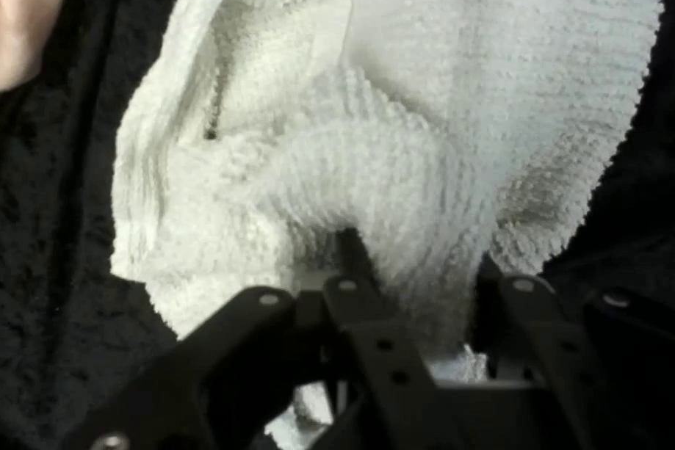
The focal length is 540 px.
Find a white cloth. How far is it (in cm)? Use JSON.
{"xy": [404, 59], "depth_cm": 13.4}
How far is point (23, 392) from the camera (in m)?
0.27
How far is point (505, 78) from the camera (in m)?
0.13
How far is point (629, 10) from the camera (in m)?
0.13
